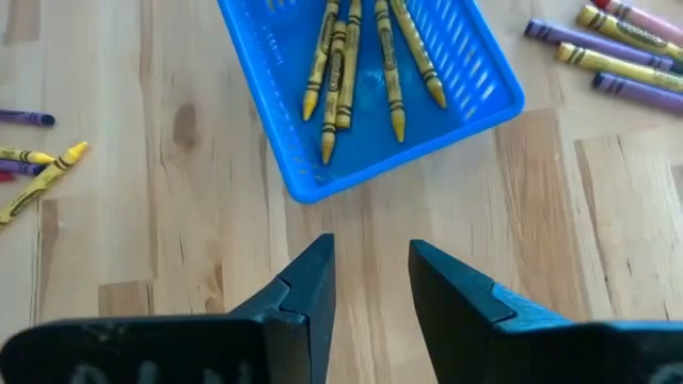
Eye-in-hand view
**If the yellow crayon located at [430, 78] is nudged a bit to the right in the camera view, does the horizontal gap between it and the red-pink crayon located at [657, 21] shrink?**
yes

**Putting the red-pink crayon located at [657, 21] into the spot the yellow crayon located at [430, 78] currently occupies means moving it which way in the image, left or right?**
left

